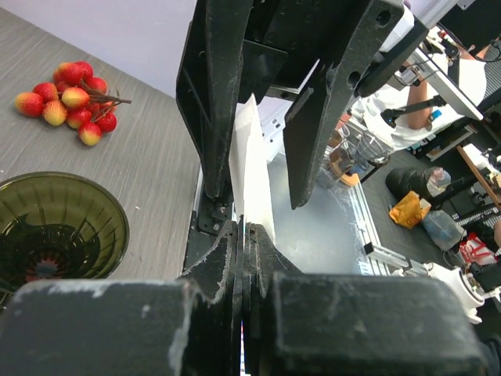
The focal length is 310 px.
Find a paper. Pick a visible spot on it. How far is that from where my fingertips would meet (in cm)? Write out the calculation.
Where the fingertips would meet: pixel (244, 227), depth ~ 14.9 cm
Paper: pixel (247, 150), depth ~ 15.7 cm
Forward = object depth - fingertip depth = 15.7 - 14.9 = 0.8 cm
Right of the fingertips ~ 0.2 cm
Down from the fingertips ~ -3.8 cm
Total distance = sqrt(forward**2 + right**2 + down**2) = sqrt(0.8**2 + 0.2**2 + (-3.8)**2) = 3.9 cm
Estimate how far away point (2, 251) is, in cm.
23.3
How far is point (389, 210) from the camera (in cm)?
310.6
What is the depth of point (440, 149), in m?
4.330
